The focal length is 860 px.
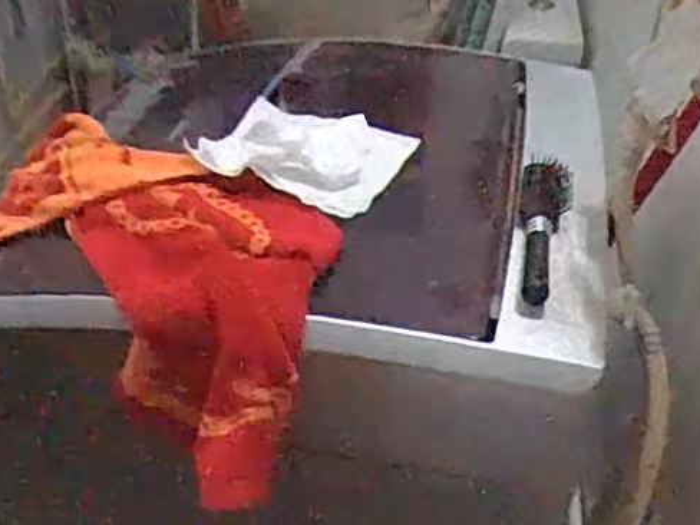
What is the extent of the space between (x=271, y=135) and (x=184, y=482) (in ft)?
1.049

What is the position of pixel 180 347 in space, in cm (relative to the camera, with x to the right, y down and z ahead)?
(-13.5, 6.8, 69.1)

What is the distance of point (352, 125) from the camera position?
0.851 metres

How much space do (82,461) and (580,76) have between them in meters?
0.720

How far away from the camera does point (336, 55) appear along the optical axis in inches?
42.74

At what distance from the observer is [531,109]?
3.539ft

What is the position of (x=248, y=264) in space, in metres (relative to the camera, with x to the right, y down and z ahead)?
(-0.082, 0.002, 0.699)

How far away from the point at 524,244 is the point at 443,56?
1.331 feet

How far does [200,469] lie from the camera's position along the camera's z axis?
2.282ft

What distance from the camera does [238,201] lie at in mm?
776

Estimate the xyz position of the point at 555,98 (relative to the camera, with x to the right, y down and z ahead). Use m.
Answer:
(0.257, -0.205, 1.071)

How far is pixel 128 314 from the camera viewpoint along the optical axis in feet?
2.317

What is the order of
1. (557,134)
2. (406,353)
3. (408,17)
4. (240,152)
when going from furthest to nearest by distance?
(408,17), (557,134), (240,152), (406,353)

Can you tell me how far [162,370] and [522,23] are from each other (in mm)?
1356

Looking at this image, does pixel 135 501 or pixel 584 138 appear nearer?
pixel 135 501

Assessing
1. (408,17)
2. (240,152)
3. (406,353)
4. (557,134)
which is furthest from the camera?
(408,17)

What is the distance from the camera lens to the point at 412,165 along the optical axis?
2.816 ft

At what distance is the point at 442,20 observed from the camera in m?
2.099

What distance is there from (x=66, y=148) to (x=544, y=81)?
0.564m

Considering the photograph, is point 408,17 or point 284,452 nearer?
point 284,452

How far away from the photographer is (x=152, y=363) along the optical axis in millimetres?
690

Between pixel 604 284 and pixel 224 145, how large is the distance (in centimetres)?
37.4

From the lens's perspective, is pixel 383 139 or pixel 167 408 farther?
pixel 383 139
